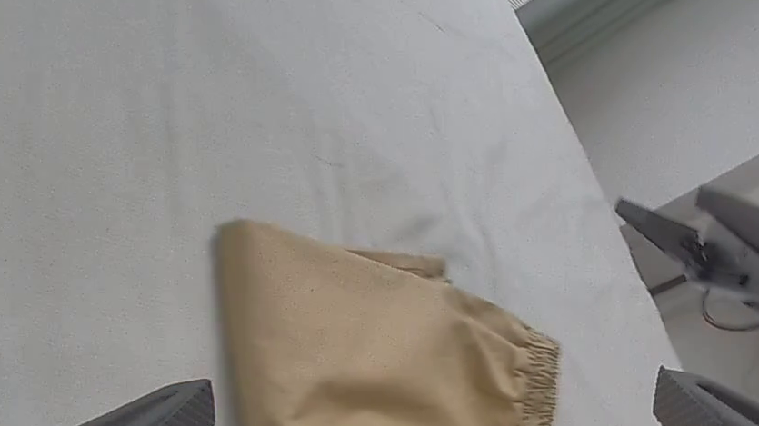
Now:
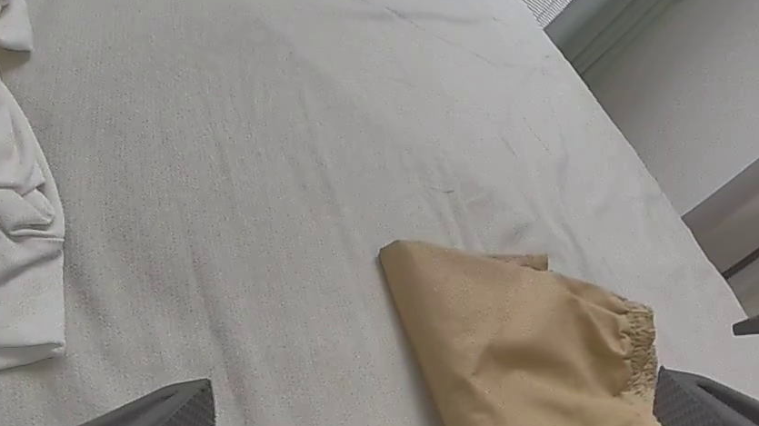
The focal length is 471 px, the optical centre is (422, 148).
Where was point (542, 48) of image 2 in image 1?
[505, 25]
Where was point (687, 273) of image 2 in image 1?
[615, 293]
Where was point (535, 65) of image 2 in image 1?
[493, 41]
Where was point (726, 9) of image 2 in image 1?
[701, 27]
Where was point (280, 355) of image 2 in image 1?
[39, 349]
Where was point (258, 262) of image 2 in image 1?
[41, 222]
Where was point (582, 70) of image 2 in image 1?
[543, 59]
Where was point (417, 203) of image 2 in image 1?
[292, 174]
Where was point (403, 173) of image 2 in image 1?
[283, 133]
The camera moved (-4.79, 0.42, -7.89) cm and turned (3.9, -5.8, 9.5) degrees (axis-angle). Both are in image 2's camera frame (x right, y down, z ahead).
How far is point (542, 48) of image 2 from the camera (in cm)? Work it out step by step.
In image 1: (505, 25)
Lens distortion: small
With the camera's turn undone = (505, 25) rotated by (-3.9, 5.8, -9.5) degrees = (534, 40)
Disparity in x = 534 - 542 = -8 px, too small to triangulate
Estimated depth ≈ 122.7 cm
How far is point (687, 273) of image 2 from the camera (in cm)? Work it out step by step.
In image 1: (615, 293)
Lens distortion: too large to triangulate
Estimated depth ≈ 80.1 cm
